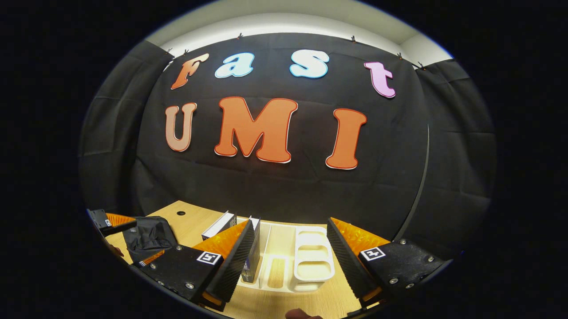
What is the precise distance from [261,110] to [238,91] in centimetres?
15.5

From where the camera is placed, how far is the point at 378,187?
587mm

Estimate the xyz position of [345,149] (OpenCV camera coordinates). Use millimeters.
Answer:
(250, -65, 548)

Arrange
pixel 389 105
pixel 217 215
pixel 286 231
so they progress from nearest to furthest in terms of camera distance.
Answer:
pixel 286 231, pixel 389 105, pixel 217 215

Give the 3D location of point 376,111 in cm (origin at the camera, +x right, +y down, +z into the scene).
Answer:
(41.2, -26.7, 50.2)

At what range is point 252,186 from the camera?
635mm

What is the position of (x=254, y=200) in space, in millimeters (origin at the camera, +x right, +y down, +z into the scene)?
(-151, 208, 660)

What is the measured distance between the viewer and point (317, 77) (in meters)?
0.489

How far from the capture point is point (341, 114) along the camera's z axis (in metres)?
0.512

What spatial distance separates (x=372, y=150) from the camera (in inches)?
21.48

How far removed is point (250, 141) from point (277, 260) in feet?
1.753

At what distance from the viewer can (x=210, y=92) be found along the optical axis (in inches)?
20.74

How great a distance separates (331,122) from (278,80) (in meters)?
0.302

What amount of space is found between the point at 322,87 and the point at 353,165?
1.314 ft

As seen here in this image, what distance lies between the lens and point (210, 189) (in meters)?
0.669

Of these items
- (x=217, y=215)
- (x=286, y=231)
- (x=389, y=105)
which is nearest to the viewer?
(x=286, y=231)

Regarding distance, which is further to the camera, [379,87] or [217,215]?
[217,215]

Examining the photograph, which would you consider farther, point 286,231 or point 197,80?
point 197,80

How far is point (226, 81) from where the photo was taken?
0.514 metres

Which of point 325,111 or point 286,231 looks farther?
point 325,111

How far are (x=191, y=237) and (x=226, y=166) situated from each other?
1.345 feet

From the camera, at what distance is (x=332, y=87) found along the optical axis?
493 millimetres

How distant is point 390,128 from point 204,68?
3.349 feet
